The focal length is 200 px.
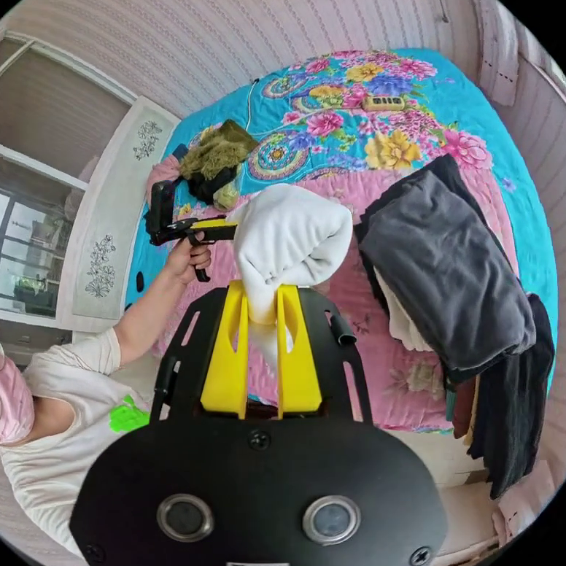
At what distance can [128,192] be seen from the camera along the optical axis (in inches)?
46.55

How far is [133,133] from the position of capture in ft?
3.631

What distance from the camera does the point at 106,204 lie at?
1045 millimetres

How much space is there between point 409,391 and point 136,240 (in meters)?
1.816

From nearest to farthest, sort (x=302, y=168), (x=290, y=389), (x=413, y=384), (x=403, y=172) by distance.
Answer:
(x=290, y=389) → (x=413, y=384) → (x=403, y=172) → (x=302, y=168)

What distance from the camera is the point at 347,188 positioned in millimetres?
726

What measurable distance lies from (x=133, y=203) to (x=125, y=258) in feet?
1.424

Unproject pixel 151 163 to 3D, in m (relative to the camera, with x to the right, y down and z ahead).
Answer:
(-1.075, -1.010, 1.301)

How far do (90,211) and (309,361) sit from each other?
1671mm

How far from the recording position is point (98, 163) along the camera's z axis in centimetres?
94.0

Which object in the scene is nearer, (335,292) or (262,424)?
(262,424)

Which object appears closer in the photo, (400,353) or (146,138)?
(400,353)

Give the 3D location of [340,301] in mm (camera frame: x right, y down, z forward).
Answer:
(197, 62, 679)

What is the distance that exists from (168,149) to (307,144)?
131.0 cm

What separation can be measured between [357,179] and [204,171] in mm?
744

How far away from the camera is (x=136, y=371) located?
1.426 meters

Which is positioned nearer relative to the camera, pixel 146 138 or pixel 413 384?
pixel 413 384

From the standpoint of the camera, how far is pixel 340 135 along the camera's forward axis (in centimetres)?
76.9

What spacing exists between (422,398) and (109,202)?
78.91 inches

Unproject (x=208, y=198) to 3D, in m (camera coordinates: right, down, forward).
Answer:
(-0.392, -0.454, 0.984)

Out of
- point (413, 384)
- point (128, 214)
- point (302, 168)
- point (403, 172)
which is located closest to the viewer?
point (413, 384)

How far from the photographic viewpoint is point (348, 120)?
76.1 centimetres

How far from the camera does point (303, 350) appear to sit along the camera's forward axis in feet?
0.254
